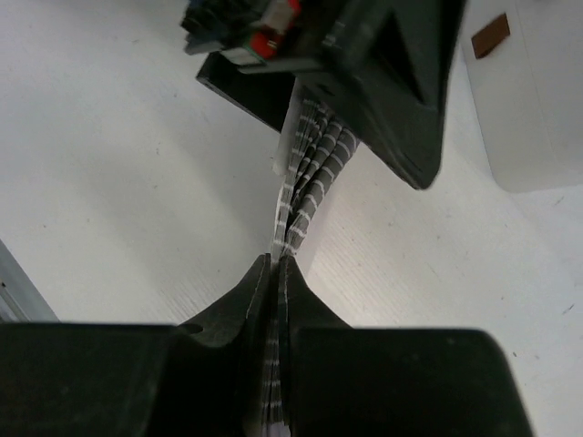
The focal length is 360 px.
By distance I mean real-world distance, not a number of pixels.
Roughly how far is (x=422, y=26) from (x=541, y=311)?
1.076ft

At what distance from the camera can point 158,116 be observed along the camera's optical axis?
333 millimetres

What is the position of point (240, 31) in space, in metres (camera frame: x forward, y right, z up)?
(0.102, -0.015, 0.056)

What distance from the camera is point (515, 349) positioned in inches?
12.80

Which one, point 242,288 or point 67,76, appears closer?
point 242,288

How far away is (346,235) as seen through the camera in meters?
0.330

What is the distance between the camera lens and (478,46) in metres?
0.323

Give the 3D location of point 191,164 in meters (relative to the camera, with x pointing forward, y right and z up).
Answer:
(0.329, -0.092, 0.055)

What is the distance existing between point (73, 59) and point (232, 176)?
7.45 inches

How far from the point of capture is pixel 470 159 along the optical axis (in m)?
0.345

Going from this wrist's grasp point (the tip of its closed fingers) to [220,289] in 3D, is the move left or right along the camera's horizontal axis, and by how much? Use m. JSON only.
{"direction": "left", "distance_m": 0.057}

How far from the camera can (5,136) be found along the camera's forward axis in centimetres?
32.3

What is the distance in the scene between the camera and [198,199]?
1.068 feet

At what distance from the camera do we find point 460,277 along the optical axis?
1.086 feet

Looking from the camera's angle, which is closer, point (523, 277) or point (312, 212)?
point (312, 212)

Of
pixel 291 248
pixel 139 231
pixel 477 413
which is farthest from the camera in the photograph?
pixel 139 231

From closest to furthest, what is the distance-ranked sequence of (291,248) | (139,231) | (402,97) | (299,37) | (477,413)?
(477,413), (299,37), (402,97), (291,248), (139,231)

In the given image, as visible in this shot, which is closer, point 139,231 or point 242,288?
point 242,288

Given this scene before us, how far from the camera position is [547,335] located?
32.7 cm

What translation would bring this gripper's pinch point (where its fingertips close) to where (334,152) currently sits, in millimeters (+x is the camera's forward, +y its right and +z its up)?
(11, 26, 49)

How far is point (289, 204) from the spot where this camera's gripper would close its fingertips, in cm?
2.6

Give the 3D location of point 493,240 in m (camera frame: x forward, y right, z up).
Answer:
(0.337, 0.192, -0.016)

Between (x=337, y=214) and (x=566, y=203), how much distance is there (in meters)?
0.226

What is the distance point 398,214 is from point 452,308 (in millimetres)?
99

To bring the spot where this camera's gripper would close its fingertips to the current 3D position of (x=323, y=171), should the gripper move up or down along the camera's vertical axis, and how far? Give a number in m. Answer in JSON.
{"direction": "up", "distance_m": 0.040}

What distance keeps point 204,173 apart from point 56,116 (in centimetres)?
14.8

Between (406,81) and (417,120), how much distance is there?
1.6 cm
